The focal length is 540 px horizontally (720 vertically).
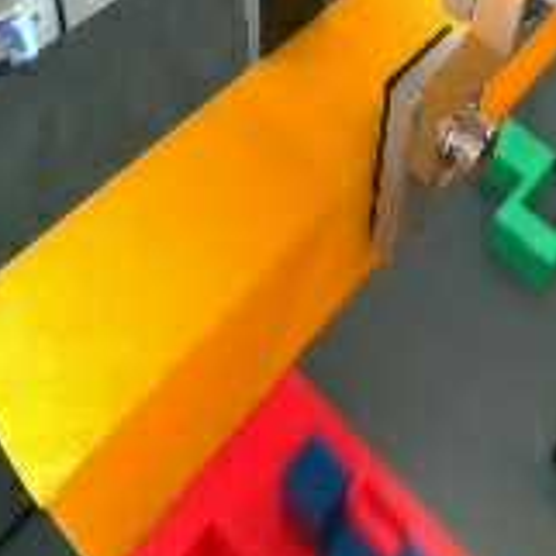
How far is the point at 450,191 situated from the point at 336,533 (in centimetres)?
30.8

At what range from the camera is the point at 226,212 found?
0.12 m

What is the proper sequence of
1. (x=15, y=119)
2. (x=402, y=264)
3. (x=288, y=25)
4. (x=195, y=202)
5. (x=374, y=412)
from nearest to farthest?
(x=195, y=202), (x=288, y=25), (x=15, y=119), (x=374, y=412), (x=402, y=264)

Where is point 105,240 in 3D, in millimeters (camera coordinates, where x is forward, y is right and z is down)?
(120, -38, -6)

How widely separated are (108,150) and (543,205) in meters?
0.42

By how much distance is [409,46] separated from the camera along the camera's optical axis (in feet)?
0.50

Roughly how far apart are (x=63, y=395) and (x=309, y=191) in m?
0.06

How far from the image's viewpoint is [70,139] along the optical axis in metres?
0.42

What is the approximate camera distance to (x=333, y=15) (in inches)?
6.26

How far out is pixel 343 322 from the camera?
19.02 inches

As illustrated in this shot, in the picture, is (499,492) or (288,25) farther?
(499,492)

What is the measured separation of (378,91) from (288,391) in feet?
0.88

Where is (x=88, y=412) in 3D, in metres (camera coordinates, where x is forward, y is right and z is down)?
(0.102, -0.035, 0.019)

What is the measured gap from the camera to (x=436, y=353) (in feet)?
1.52

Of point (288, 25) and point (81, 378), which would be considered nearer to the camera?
point (81, 378)

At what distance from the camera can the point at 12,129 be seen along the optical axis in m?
0.40

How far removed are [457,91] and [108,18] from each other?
1.247 ft

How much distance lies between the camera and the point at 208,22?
47.5 centimetres

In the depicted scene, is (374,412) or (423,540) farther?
(374,412)

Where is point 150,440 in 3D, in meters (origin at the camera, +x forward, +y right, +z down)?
(0.111, -0.026, 0.025)

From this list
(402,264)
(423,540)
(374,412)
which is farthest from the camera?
(402,264)

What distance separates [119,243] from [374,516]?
11.38 inches

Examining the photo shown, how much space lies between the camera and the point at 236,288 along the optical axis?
115 millimetres
